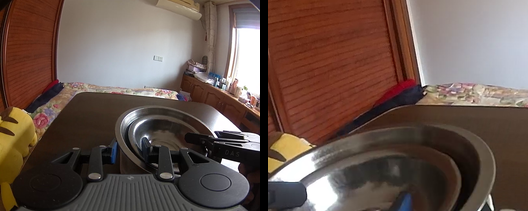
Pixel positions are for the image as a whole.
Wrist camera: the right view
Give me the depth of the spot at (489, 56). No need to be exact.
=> Roughly 213 cm.
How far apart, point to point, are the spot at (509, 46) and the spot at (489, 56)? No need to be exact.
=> Roughly 18 cm.
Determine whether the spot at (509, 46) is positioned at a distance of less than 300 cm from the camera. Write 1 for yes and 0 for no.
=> 1
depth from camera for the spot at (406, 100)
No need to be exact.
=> Roughly 131 cm.
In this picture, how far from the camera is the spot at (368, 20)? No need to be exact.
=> Roughly 127 cm.
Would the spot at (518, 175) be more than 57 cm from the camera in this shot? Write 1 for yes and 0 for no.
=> 0
